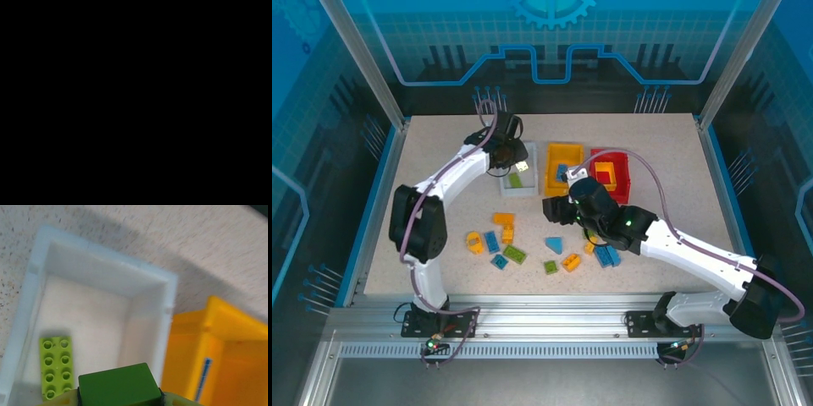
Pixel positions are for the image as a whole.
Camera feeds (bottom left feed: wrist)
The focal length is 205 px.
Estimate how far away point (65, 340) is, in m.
0.207
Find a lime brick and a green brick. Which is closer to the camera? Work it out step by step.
Lime brick: at (56, 367), depth ≈ 20.4 cm
Green brick: at (117, 399), depth ≈ 7.9 cm
Depths: 7.9 < 20.4
Answer: green brick
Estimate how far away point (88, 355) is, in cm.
22.7
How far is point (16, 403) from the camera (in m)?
0.200
